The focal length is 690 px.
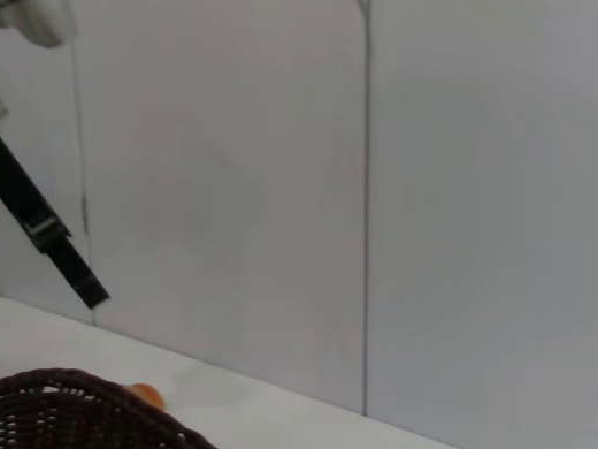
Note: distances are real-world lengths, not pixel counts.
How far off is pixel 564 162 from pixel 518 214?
0.052 metres

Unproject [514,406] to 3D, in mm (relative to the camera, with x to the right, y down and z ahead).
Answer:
(173, 146, 555)

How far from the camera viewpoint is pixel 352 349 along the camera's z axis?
2.109ft

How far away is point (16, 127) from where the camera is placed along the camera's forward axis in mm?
899

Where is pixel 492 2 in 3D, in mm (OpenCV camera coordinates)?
(141, -161, 502)

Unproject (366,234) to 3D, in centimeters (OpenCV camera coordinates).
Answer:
(5.9, 0.9, 60.7)

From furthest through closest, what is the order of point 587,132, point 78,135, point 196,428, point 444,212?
point 78,135
point 196,428
point 444,212
point 587,132

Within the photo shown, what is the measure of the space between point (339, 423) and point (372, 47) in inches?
13.31

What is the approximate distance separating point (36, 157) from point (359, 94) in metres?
0.483

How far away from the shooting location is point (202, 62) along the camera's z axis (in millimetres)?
685

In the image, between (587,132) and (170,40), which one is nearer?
(587,132)

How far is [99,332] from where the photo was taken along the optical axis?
0.872 meters

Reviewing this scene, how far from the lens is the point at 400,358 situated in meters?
0.612

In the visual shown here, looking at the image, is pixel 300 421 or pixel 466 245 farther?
pixel 300 421

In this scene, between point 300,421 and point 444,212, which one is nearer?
point 444,212

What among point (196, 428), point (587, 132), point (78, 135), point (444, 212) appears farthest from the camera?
point (78, 135)

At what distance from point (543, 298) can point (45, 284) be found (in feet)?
2.181

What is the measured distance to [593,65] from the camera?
46.8 cm

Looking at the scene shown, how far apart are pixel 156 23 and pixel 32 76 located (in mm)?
229

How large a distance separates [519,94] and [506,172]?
2.26 inches

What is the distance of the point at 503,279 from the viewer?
1.760 feet

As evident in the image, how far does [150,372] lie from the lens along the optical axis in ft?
2.493

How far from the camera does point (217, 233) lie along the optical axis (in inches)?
28.29
